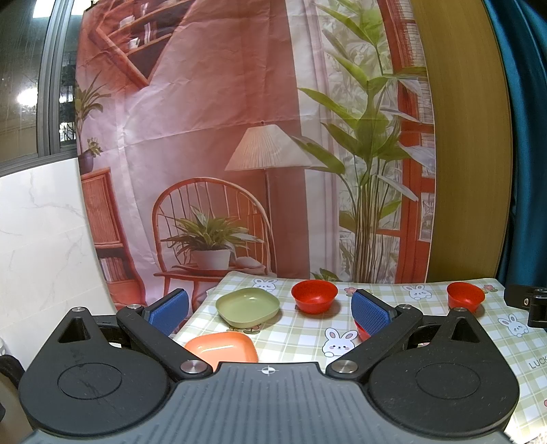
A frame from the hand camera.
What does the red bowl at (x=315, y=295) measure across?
103 mm
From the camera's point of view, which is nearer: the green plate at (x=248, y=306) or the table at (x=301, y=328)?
the table
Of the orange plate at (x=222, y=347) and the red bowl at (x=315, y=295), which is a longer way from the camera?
the red bowl
